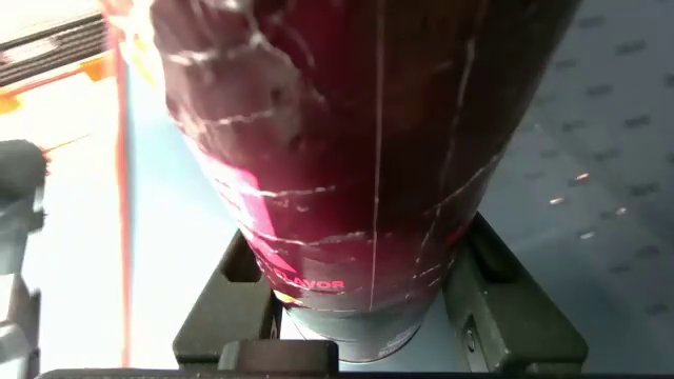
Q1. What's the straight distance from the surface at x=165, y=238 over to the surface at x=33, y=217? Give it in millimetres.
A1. 253mm

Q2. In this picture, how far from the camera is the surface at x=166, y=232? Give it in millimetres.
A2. 268mm

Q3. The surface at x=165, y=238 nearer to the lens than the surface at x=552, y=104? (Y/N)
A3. N

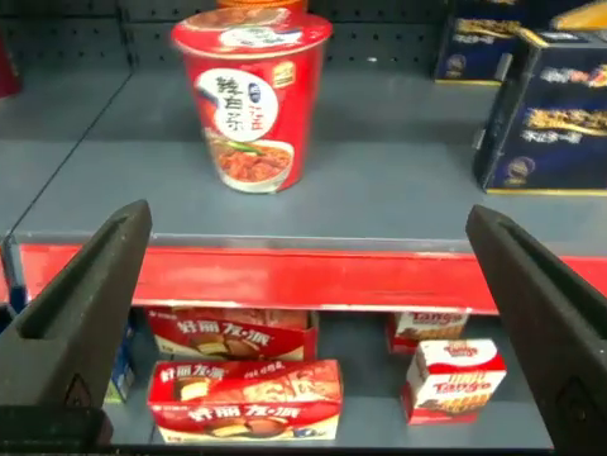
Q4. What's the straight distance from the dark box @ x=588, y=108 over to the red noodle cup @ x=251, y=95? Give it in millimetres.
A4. 225mm

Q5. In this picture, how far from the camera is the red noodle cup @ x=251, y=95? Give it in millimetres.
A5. 273mm

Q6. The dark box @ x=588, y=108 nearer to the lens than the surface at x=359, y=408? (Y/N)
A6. Y

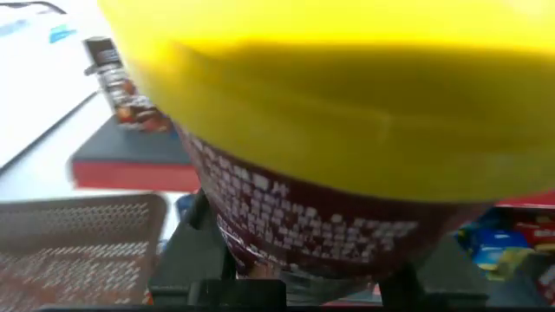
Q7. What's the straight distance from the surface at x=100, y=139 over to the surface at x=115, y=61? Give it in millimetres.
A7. 118mm

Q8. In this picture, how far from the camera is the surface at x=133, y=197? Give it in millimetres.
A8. 418mm

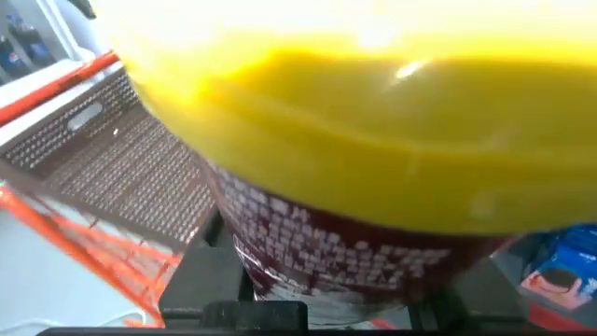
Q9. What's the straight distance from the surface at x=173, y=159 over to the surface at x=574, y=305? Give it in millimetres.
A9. 908mm

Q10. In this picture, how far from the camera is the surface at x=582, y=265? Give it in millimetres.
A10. 603mm

